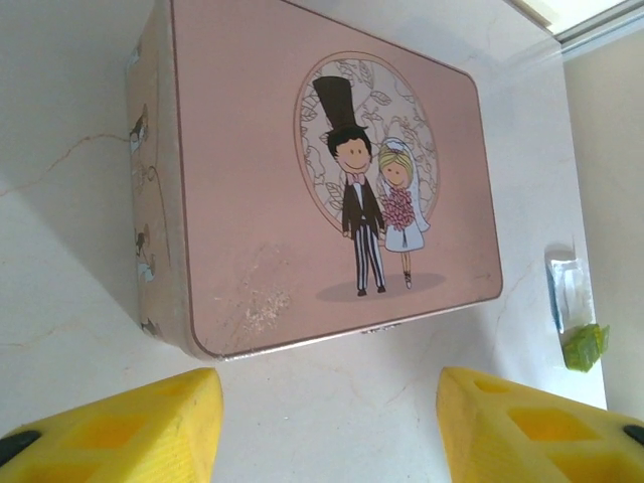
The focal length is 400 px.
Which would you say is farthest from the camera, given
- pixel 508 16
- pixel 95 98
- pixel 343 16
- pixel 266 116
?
pixel 508 16

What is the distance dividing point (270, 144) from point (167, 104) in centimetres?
4.8

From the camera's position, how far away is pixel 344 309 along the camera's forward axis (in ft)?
0.670

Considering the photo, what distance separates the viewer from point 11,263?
18.9 cm

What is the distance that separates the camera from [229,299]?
0.168 metres

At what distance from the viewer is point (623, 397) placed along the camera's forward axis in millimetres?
638

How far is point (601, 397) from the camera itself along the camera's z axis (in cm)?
59.6

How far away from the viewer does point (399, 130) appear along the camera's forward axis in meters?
0.248

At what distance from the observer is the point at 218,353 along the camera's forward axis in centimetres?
16.2

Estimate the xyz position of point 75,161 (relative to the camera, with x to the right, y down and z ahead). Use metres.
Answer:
(-0.132, -0.043, 0.210)

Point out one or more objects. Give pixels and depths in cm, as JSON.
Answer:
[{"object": "box", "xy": [322, 181], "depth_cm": 20.5}]

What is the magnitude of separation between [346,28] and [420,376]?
0.944ft

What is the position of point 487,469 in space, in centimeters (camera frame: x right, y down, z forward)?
(2.8, 3.9, 6.7)

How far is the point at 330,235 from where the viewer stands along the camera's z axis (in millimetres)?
204

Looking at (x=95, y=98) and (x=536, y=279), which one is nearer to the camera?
(x=95, y=98)

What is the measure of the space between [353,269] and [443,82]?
165 mm

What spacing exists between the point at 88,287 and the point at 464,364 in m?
0.344

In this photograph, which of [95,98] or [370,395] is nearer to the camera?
[95,98]
